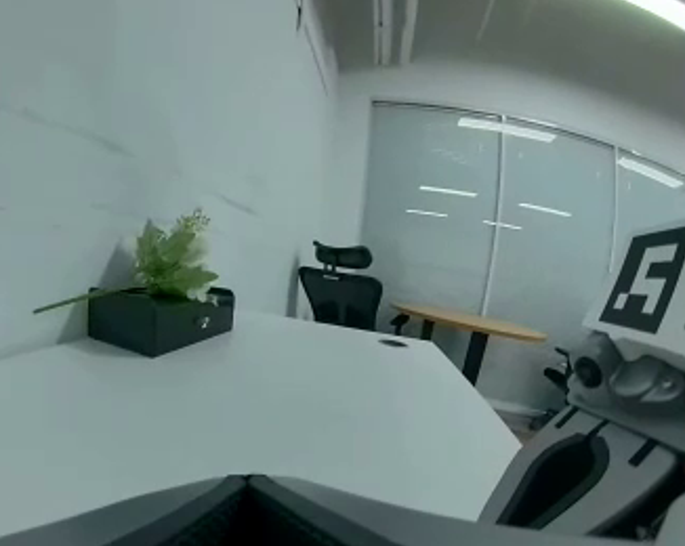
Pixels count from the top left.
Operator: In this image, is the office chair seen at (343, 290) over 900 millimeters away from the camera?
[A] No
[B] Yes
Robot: [B] Yes
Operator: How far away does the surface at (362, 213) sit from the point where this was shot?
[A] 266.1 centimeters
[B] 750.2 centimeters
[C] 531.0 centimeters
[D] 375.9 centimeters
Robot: [A] 266.1 centimeters
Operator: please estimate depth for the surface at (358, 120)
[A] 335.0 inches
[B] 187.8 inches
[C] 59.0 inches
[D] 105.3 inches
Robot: [D] 105.3 inches
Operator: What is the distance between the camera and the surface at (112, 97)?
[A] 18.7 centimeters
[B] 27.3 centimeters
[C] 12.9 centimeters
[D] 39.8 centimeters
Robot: [D] 39.8 centimeters
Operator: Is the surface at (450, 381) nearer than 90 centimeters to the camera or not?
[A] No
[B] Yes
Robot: [B] Yes
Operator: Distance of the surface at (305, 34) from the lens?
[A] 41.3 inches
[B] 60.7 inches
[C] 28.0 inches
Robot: [B] 60.7 inches
